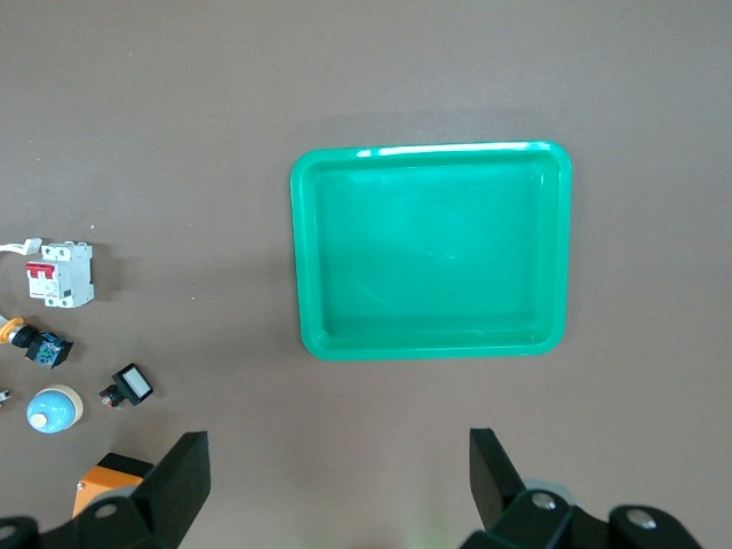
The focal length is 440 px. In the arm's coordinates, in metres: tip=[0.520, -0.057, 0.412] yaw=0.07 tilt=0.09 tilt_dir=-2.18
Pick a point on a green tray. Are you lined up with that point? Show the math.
Green tray: pixel (432, 246)
Going straight down, the gripper lands at: (374, 264)
Gap right in the image ≈ 0.075 m
Gap up in the image ≈ 0.022 m
Image right, in the arm's axes = (cos(yaw), sin(yaw)) = (cos(0.07), sin(0.07)) = (0.998, 0.070)
Image up, in the arm's axes = (-sin(yaw), cos(yaw)) = (-0.070, 0.998)
Move = gap right × image right + gap up × image up = 0.075 × (0.998, 0.070) + 0.022 × (-0.070, 0.998) = (0.073, 0.027) m
New position = tip + move = (0.520, -0.057) + (0.073, 0.027) = (0.593, -0.030) m
Length of the move = √(0.073² + 0.027²) = 0.078 m
Lined up (within 0.02 m)? 0.078 ≥ 0.02, so no
